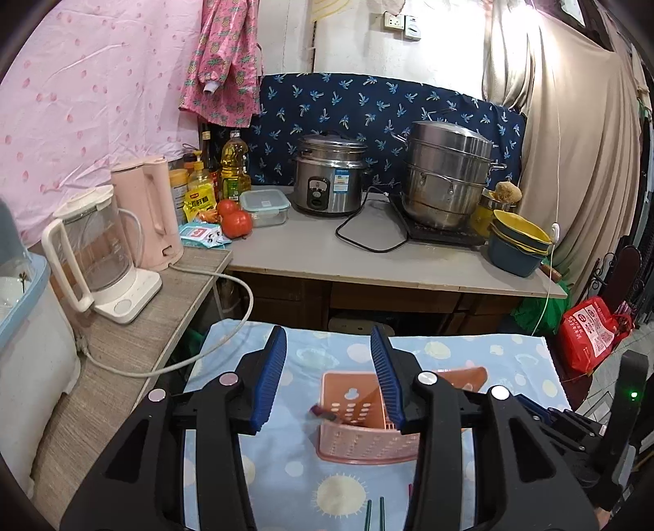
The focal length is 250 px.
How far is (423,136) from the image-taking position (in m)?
0.62

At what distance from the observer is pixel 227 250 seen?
0.56 meters

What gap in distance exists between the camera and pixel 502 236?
604mm

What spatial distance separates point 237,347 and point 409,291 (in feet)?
1.63

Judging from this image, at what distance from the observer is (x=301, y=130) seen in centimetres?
92.5

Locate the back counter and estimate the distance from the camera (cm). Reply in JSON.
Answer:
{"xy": [367, 256], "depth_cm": 64.4}

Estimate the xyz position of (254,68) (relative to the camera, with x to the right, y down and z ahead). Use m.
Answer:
(-0.272, -0.737, 0.696)

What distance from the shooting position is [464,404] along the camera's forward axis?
6.2 centimetres

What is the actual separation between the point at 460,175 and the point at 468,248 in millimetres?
252

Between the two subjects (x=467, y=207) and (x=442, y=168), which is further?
(x=467, y=207)

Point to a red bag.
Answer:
[588,334]

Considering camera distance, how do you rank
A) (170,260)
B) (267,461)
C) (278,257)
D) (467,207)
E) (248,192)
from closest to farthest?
1. (267,461)
2. (170,260)
3. (278,257)
4. (467,207)
5. (248,192)

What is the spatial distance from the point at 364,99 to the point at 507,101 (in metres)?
0.68

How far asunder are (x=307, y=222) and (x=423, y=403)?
75.1cm

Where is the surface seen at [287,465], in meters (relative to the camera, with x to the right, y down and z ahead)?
(-0.052, 0.261, 0.248)

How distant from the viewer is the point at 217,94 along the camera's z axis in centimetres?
73.9

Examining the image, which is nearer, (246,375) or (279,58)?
(246,375)

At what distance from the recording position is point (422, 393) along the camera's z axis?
2.70 inches

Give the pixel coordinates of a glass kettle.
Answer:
(94, 253)

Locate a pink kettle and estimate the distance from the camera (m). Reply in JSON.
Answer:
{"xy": [151, 212], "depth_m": 0.403}

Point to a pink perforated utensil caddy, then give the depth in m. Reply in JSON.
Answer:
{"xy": [359, 432], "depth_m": 0.186}

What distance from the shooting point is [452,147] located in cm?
57.6

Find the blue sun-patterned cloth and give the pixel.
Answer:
[339, 489]
